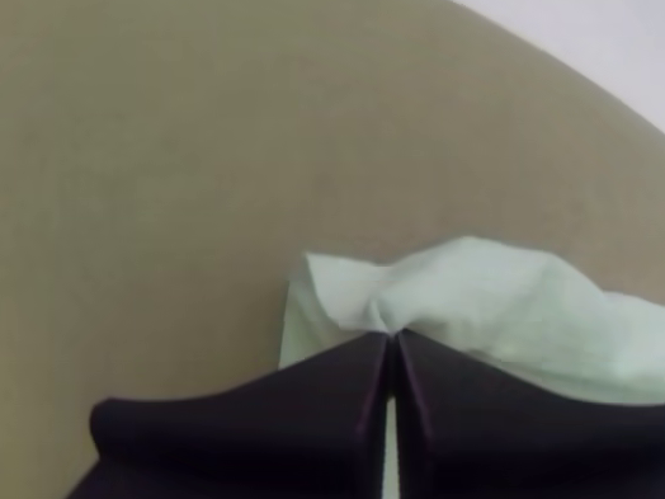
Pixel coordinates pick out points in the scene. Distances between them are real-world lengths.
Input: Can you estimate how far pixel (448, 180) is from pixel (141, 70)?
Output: 15.2 centimeters.
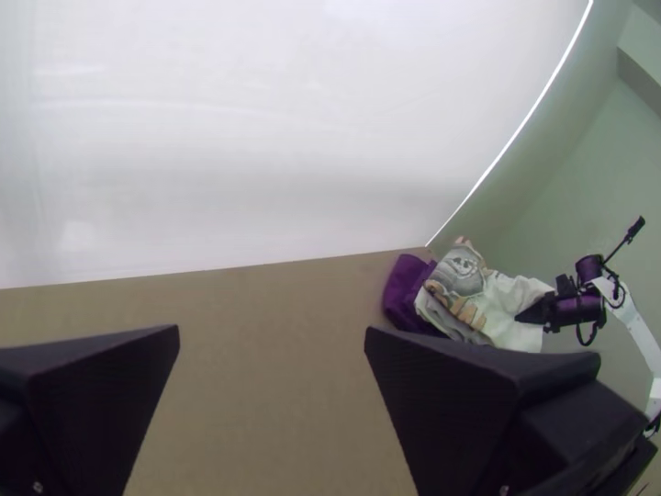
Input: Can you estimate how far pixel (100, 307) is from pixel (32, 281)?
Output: 28.0 centimeters.
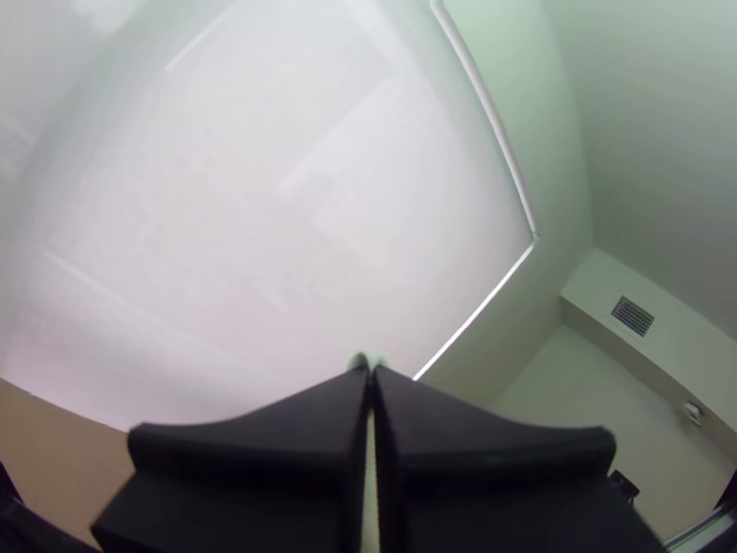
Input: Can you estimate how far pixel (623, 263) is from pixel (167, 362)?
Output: 203.1 centimeters.
